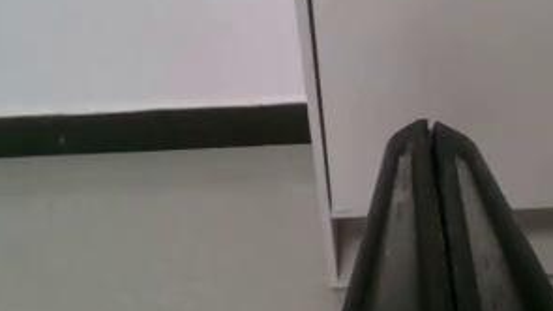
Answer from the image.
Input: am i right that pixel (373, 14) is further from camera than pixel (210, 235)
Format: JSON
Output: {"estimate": false}
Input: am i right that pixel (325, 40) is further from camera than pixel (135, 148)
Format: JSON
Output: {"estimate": false}
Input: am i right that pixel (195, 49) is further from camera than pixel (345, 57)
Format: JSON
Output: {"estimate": true}
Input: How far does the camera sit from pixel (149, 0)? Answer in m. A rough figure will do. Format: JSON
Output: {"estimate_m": 0.64}
